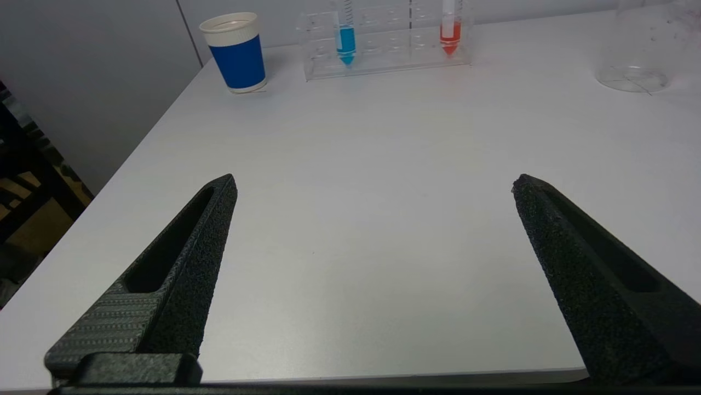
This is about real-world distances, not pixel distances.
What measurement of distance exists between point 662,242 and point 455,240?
14.1 cm

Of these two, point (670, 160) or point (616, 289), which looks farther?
point (670, 160)

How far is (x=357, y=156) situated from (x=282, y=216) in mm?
103

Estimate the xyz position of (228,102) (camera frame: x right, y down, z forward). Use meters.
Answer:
(-0.169, -0.132, 0.502)

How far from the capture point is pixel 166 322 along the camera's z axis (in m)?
0.073

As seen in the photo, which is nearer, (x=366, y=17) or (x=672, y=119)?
(x=672, y=119)

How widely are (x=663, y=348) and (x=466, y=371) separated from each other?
0.511 feet

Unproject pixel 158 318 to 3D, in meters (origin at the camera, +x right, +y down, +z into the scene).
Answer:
(-0.037, 0.024, 0.070)

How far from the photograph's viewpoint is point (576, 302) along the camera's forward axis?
0.282ft

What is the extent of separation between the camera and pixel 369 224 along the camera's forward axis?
11.50 inches

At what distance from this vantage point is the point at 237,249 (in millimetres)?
289

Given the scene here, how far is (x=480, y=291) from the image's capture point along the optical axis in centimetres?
23.5

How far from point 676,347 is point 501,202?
24.2 cm

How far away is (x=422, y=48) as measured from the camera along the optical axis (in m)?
0.514

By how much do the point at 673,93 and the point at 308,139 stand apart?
402mm

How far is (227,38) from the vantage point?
18.27 inches

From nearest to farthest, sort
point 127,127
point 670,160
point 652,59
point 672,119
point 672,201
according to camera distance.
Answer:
point 672,201
point 670,160
point 672,119
point 652,59
point 127,127

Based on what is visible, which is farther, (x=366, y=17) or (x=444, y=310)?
(x=366, y=17)

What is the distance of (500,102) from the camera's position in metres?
0.410

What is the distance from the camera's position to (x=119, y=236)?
0.317m

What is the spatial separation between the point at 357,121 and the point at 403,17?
1.077 ft

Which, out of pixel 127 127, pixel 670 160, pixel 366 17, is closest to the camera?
pixel 670 160

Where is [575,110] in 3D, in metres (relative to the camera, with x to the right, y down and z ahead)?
(0.248, -0.091, 0.380)
